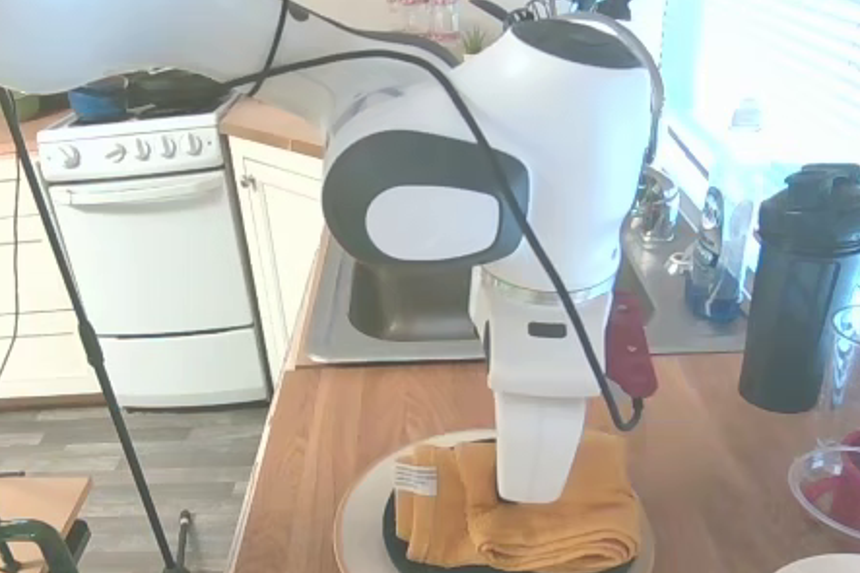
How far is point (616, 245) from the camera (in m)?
0.432
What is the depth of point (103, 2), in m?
0.360
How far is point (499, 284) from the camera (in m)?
0.447
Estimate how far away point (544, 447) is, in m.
0.437
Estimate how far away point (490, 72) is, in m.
0.380
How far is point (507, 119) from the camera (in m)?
0.378
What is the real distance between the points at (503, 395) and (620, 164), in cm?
14.0
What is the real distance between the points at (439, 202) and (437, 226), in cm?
1.4
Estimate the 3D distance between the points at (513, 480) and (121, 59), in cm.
32.6
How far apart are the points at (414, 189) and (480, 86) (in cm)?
6.1
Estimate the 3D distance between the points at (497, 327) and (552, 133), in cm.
11.4
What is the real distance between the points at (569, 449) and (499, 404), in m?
0.048
